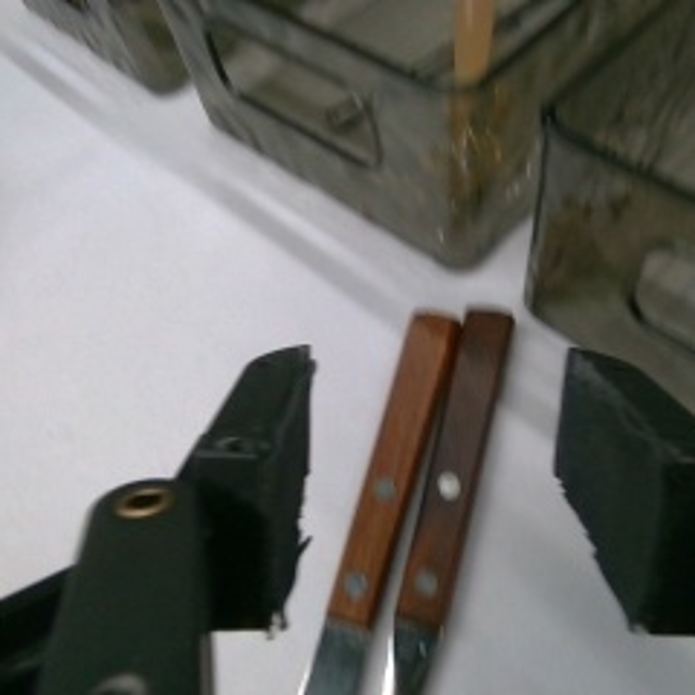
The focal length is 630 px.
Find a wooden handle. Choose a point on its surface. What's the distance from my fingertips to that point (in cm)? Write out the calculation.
Where the fingertips would meet: at (422, 384), depth ≈ 11.2 cm
Wooden handle: at (427, 357), depth ≈ 19.3 cm
Ahead = object depth - fingertip depth = 19.3 - 11.2 = 8.1 cm
Right of the fingertips ≈ 0.8 cm
Down from the fingertips ≈ -0.3 cm
Straight-line distance = √(ahead² + right² + down²) = √(8.1² + 0.8² + (-0.3)²) = 8.1 cm
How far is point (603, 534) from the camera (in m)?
0.084
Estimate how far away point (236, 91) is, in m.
0.239
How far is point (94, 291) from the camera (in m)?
0.242
